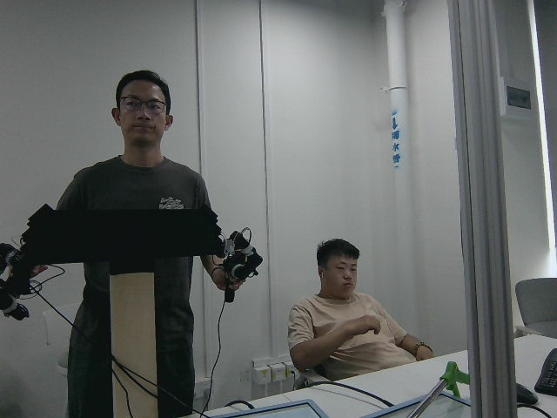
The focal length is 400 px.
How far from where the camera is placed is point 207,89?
245.3 centimetres

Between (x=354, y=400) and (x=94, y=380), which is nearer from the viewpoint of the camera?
(x=354, y=400)

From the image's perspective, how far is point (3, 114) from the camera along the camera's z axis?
6.615ft

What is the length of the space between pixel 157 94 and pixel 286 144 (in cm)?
141.7

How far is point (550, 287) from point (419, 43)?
1742 mm

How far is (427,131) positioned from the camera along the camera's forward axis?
2.620 meters

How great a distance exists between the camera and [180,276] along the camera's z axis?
53.09 inches

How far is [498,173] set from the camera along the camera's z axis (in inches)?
21.37

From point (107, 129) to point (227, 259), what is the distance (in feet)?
4.577

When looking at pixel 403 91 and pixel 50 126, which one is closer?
pixel 50 126

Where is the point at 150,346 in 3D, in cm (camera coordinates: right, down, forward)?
(-30.2, 31.8, 94.9)

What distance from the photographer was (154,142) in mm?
1344

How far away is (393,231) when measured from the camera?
284.9cm

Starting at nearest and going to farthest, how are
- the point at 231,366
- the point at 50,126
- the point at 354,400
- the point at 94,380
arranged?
the point at 354,400, the point at 94,380, the point at 50,126, the point at 231,366

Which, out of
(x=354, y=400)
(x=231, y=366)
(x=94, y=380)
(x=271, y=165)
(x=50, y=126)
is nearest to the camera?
(x=354, y=400)

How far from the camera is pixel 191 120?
7.902ft

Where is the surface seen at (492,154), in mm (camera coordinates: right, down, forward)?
(285, -75, 539)

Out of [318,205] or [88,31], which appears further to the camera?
[318,205]

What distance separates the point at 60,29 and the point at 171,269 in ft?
5.403

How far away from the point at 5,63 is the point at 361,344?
2.205 meters

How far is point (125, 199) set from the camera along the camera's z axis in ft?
4.221

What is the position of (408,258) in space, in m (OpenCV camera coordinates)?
(0.869, 0.317, 2.701)

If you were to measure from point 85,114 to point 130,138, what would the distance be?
3.544 ft
